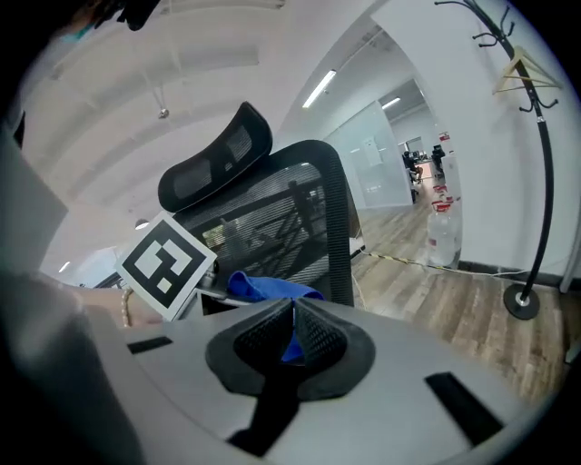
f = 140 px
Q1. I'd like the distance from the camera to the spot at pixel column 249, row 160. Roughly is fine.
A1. 10 inches

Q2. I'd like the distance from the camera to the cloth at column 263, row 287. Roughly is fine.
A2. 6 inches

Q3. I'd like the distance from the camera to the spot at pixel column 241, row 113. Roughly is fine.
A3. 8 inches

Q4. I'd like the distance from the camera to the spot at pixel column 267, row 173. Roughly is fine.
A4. 10 inches

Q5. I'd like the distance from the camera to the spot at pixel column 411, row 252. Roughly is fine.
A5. 47 inches

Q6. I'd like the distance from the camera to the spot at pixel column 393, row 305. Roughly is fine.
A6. 32 inches

